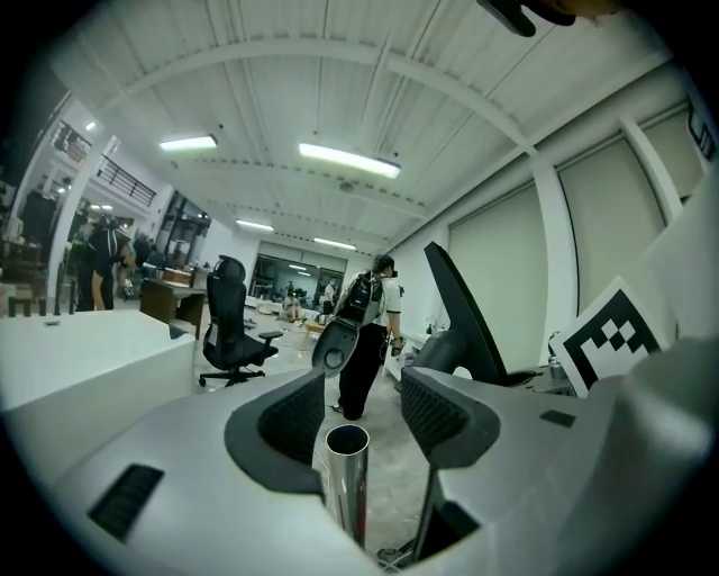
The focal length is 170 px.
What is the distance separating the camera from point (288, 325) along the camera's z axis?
4304 millimetres

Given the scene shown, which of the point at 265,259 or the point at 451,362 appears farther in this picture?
the point at 265,259

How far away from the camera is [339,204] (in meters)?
3.354

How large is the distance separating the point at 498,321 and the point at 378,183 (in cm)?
251.8

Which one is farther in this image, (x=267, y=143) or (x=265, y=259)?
(x=265, y=259)

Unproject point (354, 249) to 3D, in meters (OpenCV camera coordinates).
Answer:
(-0.231, -1.035, 4.836)

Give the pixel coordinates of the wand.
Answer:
(346, 485)

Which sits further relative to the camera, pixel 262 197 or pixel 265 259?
pixel 265 259

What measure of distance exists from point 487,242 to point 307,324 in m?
3.235

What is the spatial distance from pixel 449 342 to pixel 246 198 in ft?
15.845

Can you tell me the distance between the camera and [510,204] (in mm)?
1509

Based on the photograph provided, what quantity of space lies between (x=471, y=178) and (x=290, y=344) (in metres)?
3.866

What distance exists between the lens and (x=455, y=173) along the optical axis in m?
1.877

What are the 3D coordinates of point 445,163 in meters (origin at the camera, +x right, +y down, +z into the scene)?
(1.055, -1.543, 1.764)

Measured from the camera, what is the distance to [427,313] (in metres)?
2.513

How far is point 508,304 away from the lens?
1414 millimetres

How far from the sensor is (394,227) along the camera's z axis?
3989 millimetres

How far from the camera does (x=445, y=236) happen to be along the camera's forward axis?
260.0cm
